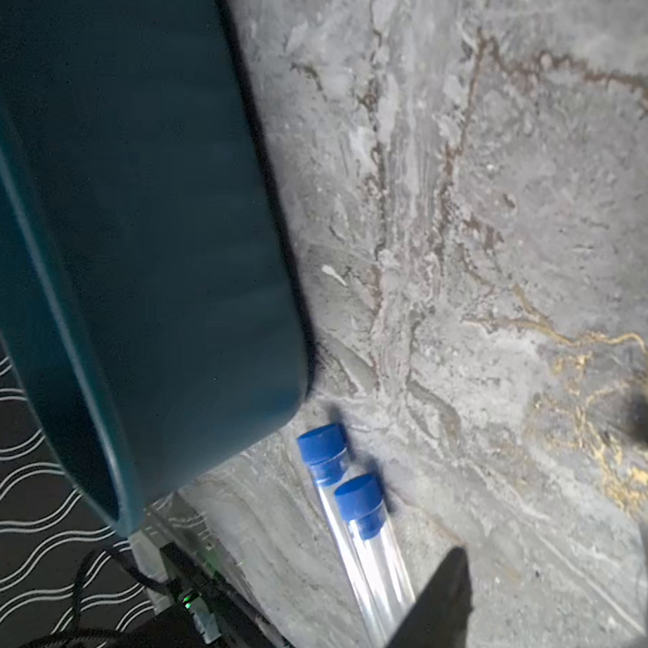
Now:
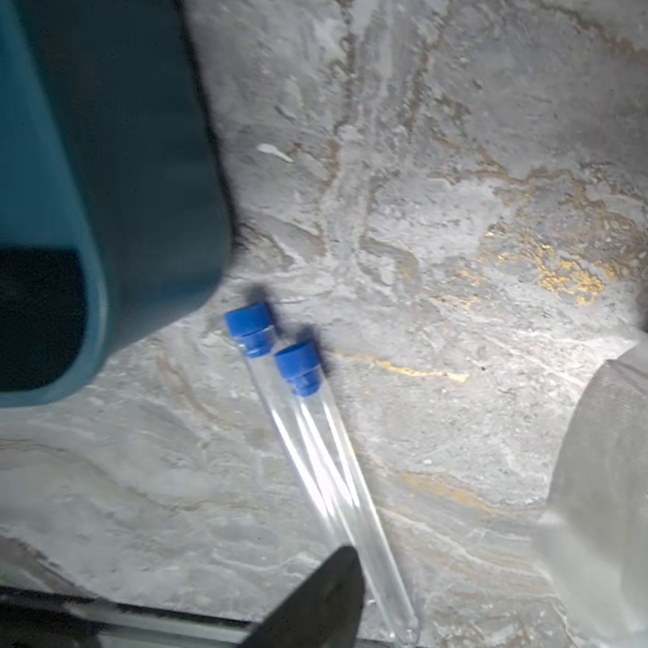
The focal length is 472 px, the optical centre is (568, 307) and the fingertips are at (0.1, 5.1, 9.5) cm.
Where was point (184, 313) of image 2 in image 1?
[278, 426]
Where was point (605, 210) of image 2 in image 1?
out of view
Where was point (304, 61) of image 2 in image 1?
[345, 177]
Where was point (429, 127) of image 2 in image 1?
[459, 256]
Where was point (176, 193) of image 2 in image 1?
[235, 329]
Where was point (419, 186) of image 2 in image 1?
[455, 329]
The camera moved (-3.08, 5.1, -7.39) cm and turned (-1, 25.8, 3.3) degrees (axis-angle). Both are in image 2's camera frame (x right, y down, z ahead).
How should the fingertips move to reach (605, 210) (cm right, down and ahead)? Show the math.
Same point in image 1: out of view, so can't triangulate
Depth by eye: about 17.5 cm
Right of the camera: about 1.4 cm
Down from the camera: about -3.3 cm
Offset = (right, down, depth) - fingertips = (1.4, -3.3, 17.5) - (0.1, 5.1, 9.5) = (1.3, -8.4, 8.0) cm
Between the fingers? no
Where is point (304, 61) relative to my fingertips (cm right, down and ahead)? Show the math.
Same point in image 1: (345, 177)
Lens distortion: small
With the camera's turn undone = (345, 177) rotated by (1, -25.8, -3.3) degrees = (-33, 135)
Shift in x = -33 - 304 = -337 px
Pixels from centre = -33 - 568 = -601 px
Depth = (focal length * move right - pixels from centre * move ahead) / shift = (472 * (-3.08) - (-601) * (-7.39)) / (-337) = (-1453.76 - 4441.39) / (-337) = -5895.15 / (-337) = 17.5 cm
Right of the camera: about -9.8 cm
Down from the camera: about -8.5 cm
Offset = (right, down, depth) - fingertips = (-9.8, -8.5, 17.5) - (0.1, 5.1, 9.5) = (-9.9, -13.6, 8.0) cm
Between the fingers? no
